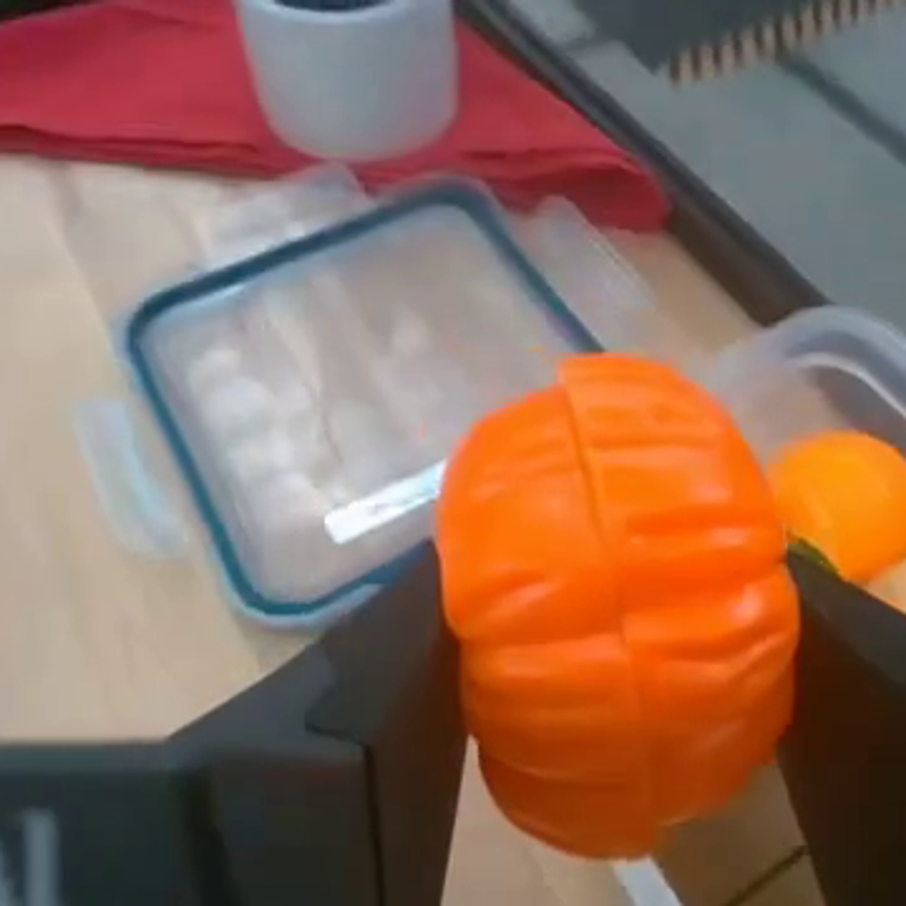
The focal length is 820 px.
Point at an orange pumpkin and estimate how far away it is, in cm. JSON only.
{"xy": [620, 600], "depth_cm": 7.9}
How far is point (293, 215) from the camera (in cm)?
37.9
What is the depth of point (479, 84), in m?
0.43
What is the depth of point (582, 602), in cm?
7.8
